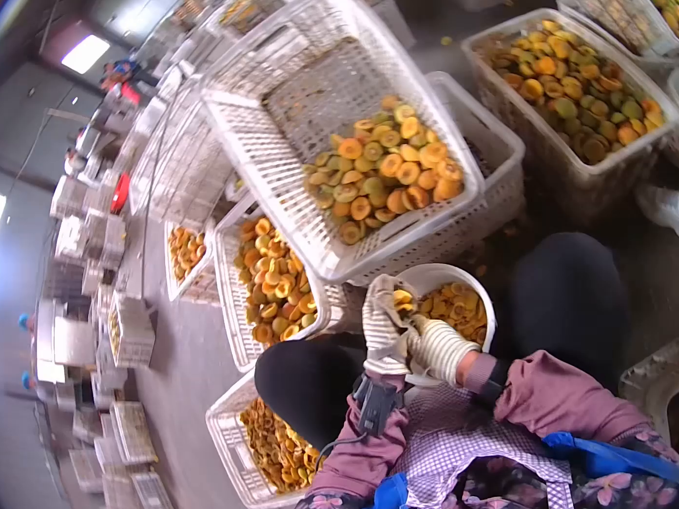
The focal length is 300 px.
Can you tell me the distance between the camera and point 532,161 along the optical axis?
0.666 metres

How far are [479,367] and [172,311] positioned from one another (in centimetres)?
185.5

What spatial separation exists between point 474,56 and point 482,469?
32.83 inches

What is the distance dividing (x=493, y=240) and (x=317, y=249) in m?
0.497

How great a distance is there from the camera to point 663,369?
12.00 inches

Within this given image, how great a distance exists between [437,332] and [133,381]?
3.008 m

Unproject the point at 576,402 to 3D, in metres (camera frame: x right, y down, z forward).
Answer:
(0.263, 0.170, 0.229)

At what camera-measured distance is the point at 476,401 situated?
1.191ft

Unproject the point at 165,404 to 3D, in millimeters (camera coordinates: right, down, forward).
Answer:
(-1240, 978, 1601)

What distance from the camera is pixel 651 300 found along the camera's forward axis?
1.448 feet

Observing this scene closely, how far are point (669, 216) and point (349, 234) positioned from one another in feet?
2.856

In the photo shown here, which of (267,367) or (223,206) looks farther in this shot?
(223,206)

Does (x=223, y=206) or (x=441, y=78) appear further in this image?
(x=223, y=206)

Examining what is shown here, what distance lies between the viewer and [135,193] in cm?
97.9

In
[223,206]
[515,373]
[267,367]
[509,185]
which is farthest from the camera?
[223,206]

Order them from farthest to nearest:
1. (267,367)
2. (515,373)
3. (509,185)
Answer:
(509,185) > (267,367) > (515,373)

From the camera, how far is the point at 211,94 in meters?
0.519

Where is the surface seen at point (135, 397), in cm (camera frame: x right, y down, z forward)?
(-193.8, 123.1, 203.1)

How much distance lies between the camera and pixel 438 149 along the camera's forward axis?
1.747 ft

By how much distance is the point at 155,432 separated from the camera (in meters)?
1.651

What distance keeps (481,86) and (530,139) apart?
0.744 feet

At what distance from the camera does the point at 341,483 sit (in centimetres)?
30.7

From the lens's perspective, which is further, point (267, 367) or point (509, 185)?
point (509, 185)
